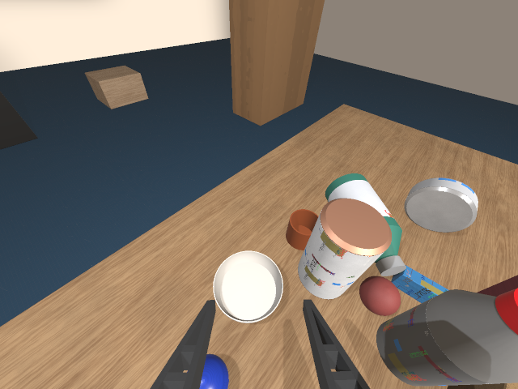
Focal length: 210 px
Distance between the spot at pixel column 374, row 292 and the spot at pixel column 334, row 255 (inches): 3.6
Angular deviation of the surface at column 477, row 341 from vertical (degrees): 28
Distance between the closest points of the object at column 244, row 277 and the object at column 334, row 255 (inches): 1.1
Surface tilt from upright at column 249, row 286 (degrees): 90
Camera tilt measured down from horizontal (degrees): 46
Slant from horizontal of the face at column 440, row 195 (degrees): 90
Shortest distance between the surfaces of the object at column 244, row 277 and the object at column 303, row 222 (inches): 1.9
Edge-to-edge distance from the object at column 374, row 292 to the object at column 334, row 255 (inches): 0.4
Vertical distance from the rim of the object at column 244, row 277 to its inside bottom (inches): 0.7
